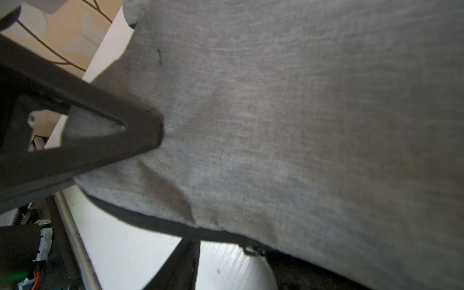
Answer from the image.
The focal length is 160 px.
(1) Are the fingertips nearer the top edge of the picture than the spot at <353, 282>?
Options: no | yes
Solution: yes
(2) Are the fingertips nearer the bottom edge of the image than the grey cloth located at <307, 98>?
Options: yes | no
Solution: yes
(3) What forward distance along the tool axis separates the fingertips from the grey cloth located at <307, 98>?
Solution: 1.0 centimetres
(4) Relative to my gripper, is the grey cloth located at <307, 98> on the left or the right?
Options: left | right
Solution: right
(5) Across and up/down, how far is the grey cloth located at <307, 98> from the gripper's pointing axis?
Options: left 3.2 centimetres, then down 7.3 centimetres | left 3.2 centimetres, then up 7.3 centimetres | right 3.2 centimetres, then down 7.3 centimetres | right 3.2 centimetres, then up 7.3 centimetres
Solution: right 3.2 centimetres, then up 7.3 centimetres
